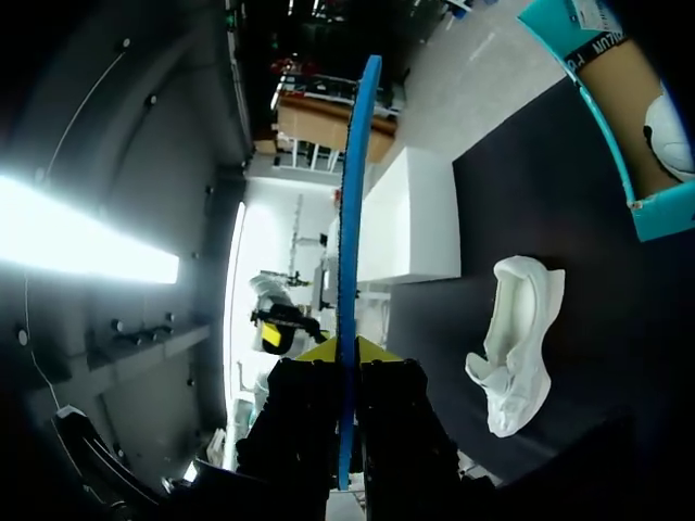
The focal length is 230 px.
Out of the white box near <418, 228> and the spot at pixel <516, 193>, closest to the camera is the spot at pixel <516, 193>.
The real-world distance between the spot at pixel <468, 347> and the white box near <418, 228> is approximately 0.9 feet.
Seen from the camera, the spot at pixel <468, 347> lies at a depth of 1.4 feet.
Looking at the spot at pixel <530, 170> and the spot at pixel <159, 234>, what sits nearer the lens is the spot at pixel <530, 170>.
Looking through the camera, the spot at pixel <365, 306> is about 11.6 feet away.
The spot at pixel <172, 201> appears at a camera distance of 9.5 feet.
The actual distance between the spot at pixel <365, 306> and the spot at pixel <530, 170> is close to 11.1 feet.
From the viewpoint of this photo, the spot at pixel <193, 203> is 12.1 feet away.
